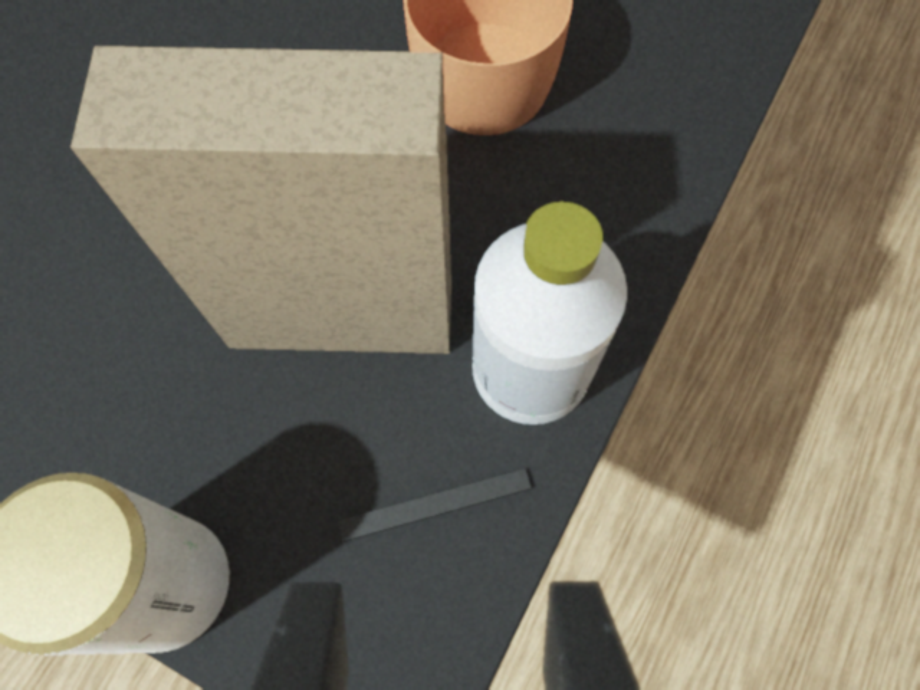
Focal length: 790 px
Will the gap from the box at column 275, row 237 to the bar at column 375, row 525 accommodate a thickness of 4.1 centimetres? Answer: yes
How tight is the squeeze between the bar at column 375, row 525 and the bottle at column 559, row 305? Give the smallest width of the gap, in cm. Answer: 2.6 centimetres
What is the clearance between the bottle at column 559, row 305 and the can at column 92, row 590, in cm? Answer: 15.8 centimetres
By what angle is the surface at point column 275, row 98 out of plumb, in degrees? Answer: 90 degrees
